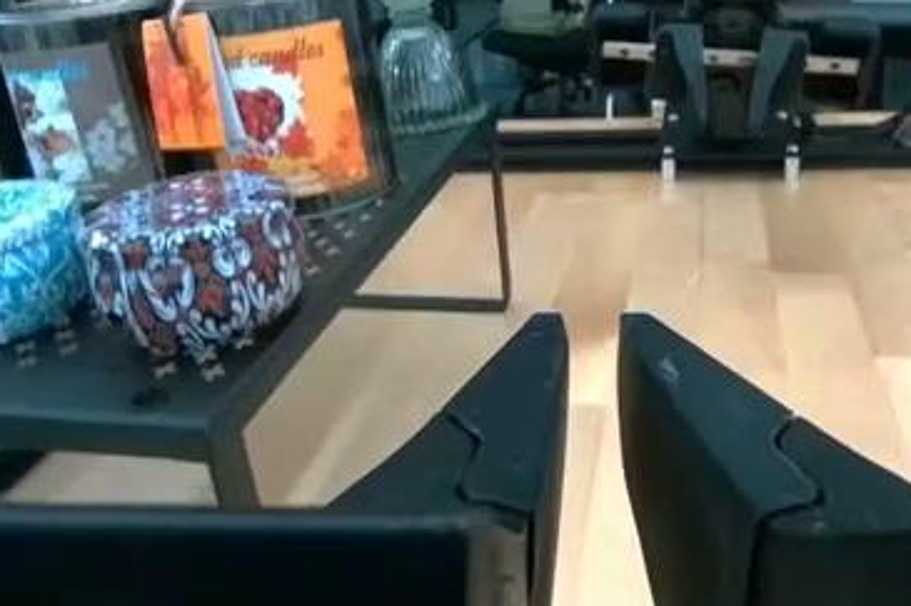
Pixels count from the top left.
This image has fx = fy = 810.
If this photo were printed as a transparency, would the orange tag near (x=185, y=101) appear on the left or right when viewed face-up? left
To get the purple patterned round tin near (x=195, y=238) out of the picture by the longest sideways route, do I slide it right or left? right
